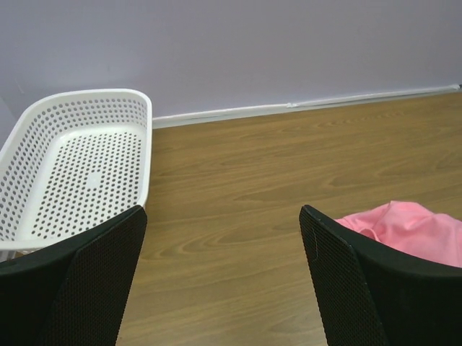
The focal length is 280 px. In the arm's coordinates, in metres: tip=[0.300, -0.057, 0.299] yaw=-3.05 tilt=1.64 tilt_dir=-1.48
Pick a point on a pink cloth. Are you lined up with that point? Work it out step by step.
Pink cloth: at (426, 234)
Spot straight below the gripper: (222, 341)
Gap right in the picture ≈ 0.294 m
Gap up in the picture ≈ 0.123 m
Picture right, in the arm's axes = (cos(yaw), sin(yaw)) = (cos(-3.05), sin(-3.05)) = (-0.996, -0.091)
Picture up, in the arm's axes = (-sin(yaw), cos(yaw)) = (0.091, -0.996)
Move = gap right * picture right + gap up * picture up = 0.294 * (-0.996, -0.091) + 0.123 * (0.091, -0.996) = (-0.282, -0.149) m
Target = tip + move = (0.300, -0.057) + (-0.282, -0.149) = (0.018, -0.206) m
Length of the move = sqrt((-0.282)^2 + (-0.149)^2) = 0.319 m
Lined up (within 0.02 m)? 0.319 >= 0.02, so no
